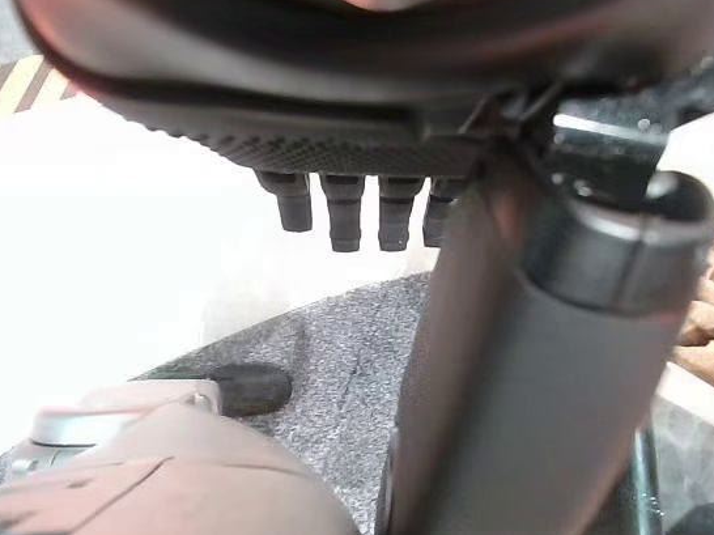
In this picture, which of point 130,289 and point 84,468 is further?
point 130,289

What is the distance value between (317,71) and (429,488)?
2.46 inches

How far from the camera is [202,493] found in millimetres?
93

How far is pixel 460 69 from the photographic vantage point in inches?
1.85

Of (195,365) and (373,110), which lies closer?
(373,110)

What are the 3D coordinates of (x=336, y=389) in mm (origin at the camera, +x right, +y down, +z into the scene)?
(-31, 194, 632)

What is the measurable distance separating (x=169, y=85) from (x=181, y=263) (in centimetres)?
62.6

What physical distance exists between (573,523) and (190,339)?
0.622 meters

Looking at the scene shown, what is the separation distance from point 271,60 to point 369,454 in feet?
2.137

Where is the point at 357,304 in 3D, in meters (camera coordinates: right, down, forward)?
(0.003, 0.062, 0.670)

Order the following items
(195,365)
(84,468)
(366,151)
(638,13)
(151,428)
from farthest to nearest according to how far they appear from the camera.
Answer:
(195,365) > (151,428) > (84,468) > (366,151) > (638,13)

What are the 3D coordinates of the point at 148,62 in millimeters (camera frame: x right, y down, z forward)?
(-26, -26, 51)

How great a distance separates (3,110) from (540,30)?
84.1 centimetres

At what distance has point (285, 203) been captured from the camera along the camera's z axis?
0.478 ft

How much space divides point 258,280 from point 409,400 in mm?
609

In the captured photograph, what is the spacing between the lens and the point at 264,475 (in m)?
0.106

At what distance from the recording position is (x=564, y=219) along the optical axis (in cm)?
4.1

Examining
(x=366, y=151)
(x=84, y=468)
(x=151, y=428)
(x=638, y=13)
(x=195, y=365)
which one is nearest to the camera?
(x=638, y=13)

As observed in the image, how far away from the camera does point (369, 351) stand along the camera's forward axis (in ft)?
2.145

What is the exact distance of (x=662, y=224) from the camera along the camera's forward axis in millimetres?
40

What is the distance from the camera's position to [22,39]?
25.60 inches

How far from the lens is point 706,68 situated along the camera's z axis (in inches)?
1.62
